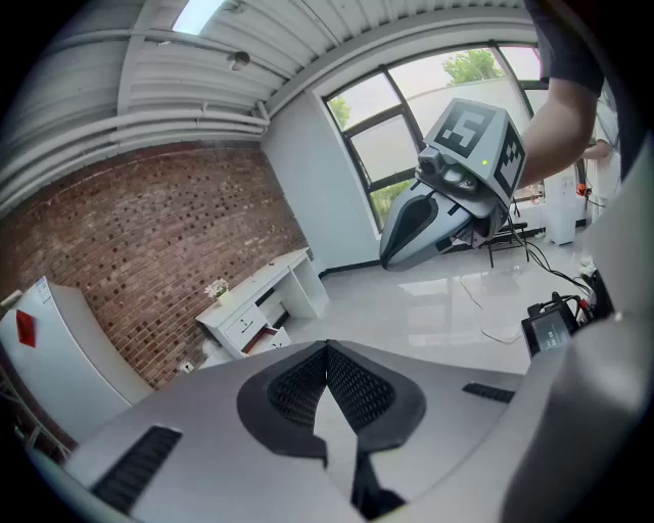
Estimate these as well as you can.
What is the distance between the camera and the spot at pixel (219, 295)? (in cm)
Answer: 110.0 centimeters
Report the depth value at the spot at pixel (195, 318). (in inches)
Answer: 44.2 inches
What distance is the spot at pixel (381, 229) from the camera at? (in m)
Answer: 2.318 meters
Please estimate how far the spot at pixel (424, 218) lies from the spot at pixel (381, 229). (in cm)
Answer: 233.1 centimeters
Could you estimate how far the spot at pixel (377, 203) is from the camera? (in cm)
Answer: 219.1 centimeters
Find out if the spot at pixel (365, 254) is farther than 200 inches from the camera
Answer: no
